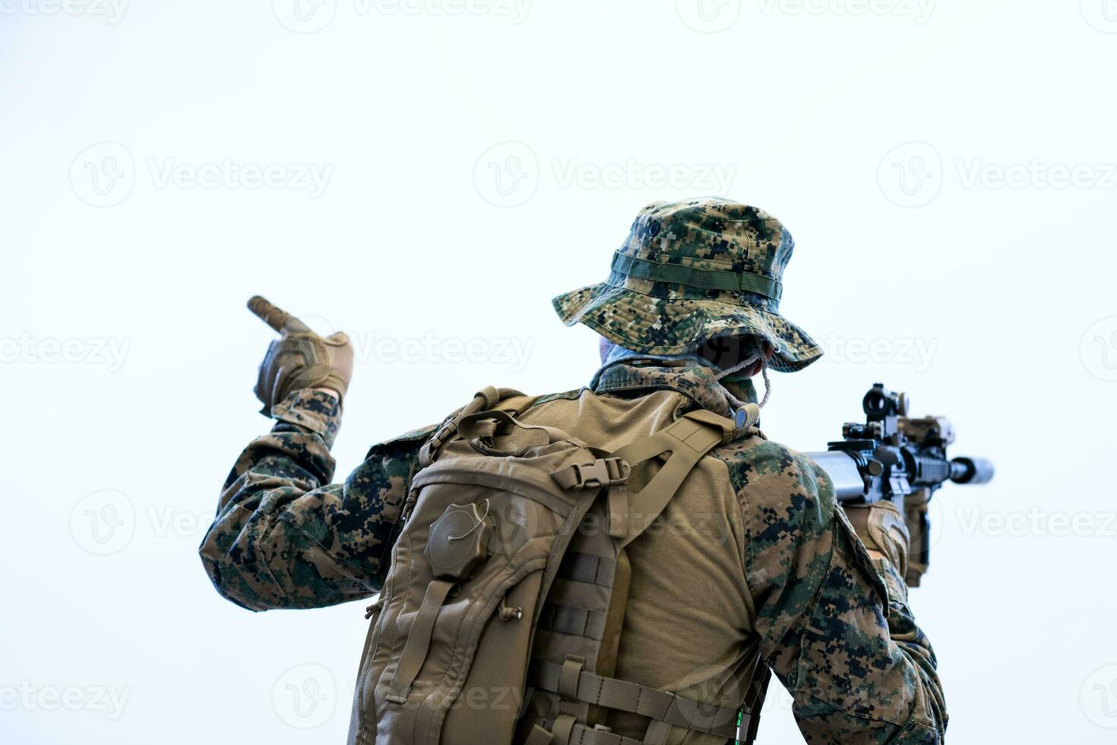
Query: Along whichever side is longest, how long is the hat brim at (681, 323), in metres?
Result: around 0.29 m
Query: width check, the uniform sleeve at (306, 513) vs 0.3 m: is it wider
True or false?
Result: false
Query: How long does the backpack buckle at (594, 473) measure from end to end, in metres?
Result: around 0.08 m
